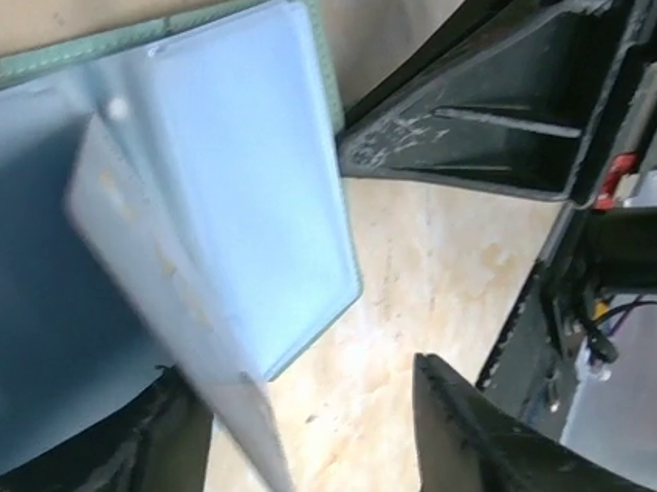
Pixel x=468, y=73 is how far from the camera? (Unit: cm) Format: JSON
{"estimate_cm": 20.6}
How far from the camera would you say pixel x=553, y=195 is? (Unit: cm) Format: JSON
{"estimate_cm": 22.2}
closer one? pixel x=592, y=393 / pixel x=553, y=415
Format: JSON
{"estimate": "pixel x=553, y=415"}
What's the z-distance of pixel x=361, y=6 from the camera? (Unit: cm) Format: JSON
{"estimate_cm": 24.5}
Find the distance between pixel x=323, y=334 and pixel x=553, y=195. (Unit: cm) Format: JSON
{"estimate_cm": 8.9}
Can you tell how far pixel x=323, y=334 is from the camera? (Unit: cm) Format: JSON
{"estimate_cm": 22.5}
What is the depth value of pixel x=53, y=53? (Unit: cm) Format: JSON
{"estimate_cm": 14.2}
